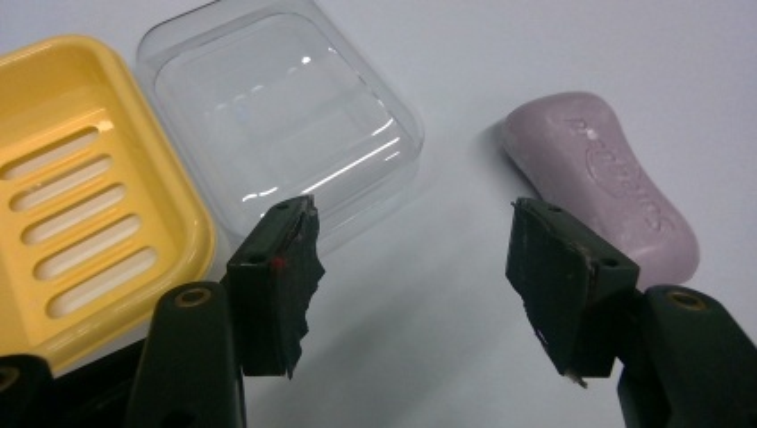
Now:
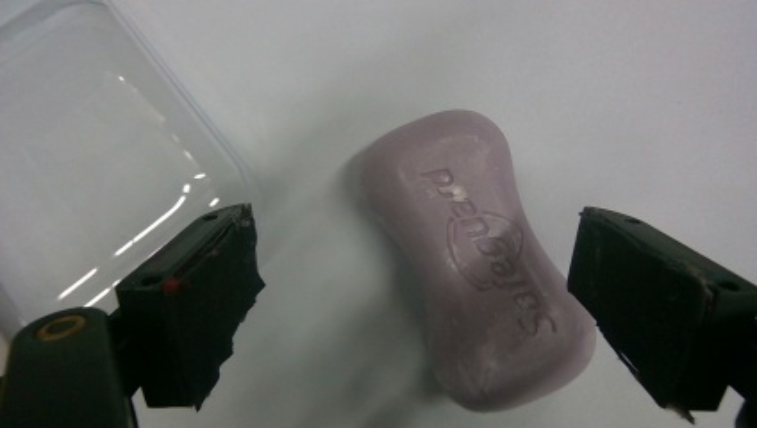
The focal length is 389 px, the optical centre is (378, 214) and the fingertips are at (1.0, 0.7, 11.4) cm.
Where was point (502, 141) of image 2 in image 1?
[614, 111]
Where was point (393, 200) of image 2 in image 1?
[542, 138]
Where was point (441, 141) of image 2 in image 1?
[575, 102]
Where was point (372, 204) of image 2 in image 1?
[519, 145]
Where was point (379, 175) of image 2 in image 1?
[528, 123]
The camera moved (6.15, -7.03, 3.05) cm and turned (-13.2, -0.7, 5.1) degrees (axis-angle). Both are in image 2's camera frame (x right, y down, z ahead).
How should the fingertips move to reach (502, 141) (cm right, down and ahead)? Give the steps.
Match in image 1: (614, 111)
Lens distortion: small
Corrected for the turn = (614, 111) rotated by (13.2, 0.7, -5.1) degrees = (630, -19)
Disparity in y = -19 - 141 = -160 px
Pixels from centre = -19 - 214 = -233 px
Depth = (focal length · move down - pixels from centre · move ahead) / disparity = (389 · (-7.03) - (-233) · 3.05) / (-160) = (-2734.67 - (-710.65)) / (-160) = -2024.02 / (-160) = 12.7 cm
Right of the camera = (x - centre x) · depth / focal length = (502 - 378) · 12.7 / 389 = 4.0 cm
Down from the camera = (y - centre y) · depth / focal length = (141 - 214) · 12.7 / 389 = -2.4 cm
From the fingertips = (right, down, depth) - fingertips = (4.0, -2.4, 12.7) - (1.0, 0.7, 11.4) = (3.0, -3.1, 1.3) cm
If I closed now, would that point be between the fingertips? no
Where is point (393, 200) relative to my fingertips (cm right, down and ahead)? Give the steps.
Match in image 1: (542, 138)
Lens distortion: small
Corrected for the turn = (542, 138) rotated by (13.2, 0.7, -5.1) degrees = (549, 22)
Disparity in y = 22 - 200 = -178 px
Pixels from centre = 22 - 214 = -192 px
Depth = (focal length · move down - pixels from centre · move ahead) / disparity = (389 · (-7.03) - (-192) · 3.05) / (-178) = (-2734.67 - (-585.6)) / (-178) = -2149.07 / (-178) = 12.1 cm
Right of the camera = (x - centre x) · depth / focal length = (393 - 378) · 12.1 / 389 = 0.5 cm
Down from the camera = (y - centre y) · depth / focal length = (200 - 214) · 12.1 / 389 = -0.4 cm
From the fingertips = (right, down, depth) - fingertips = (0.5, -0.4, 12.1) - (1.0, 0.7, 11.4) = (-0.5, -1.1, 0.7) cm
If I closed now, would that point be between the fingertips? maybe
